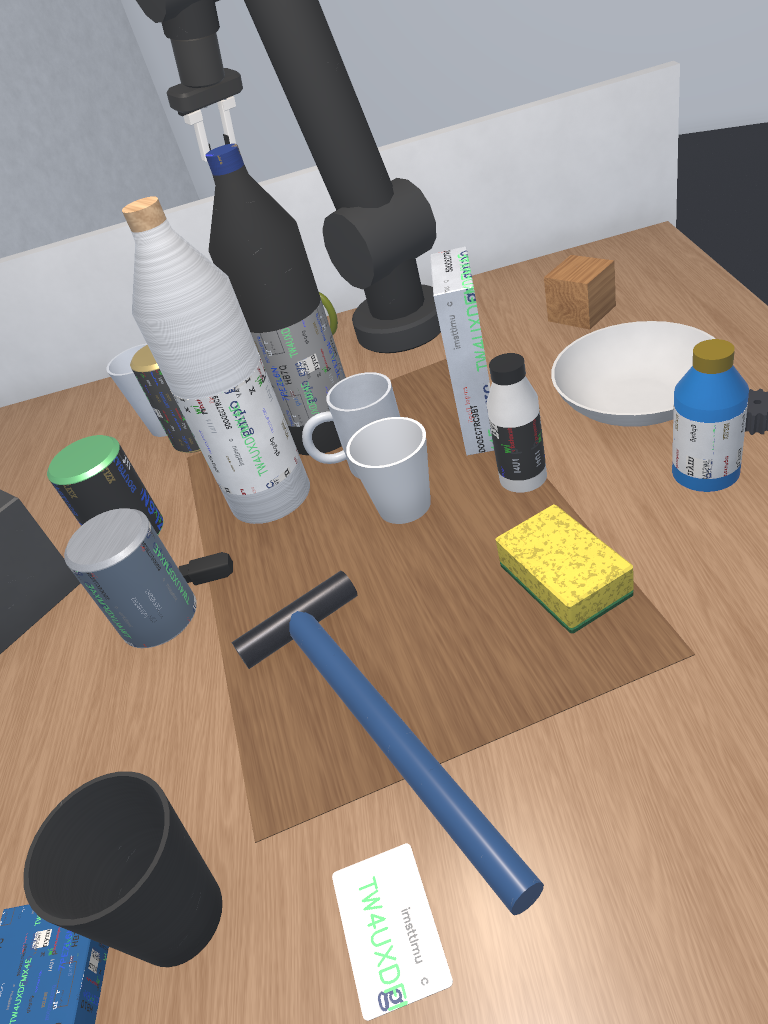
From where the picture was taken, the plug near column 207, row 568 is about 69.8 cm away.
When the cup near column 110, row 862 and the block near column 580, row 291 are compared by camera distance, the farther is the block.
From where the picture was taken, the box near column 463, row 345 is about 67.3 cm away.
The depth gap between pixel column 741, row 442 and the farther pixel column 485, row 264 is 42.9 cm.
From the camera's viewpoint, the closer of pixel column 109, row 223 and pixel column 619, row 594 is pixel column 619, row 594.
Pixel column 183, row 435 has a depth from the camera of 86.3 cm.
The distance separating the cup near column 110, row 862 and pixel column 619, row 594 is roughly 40.0 cm.
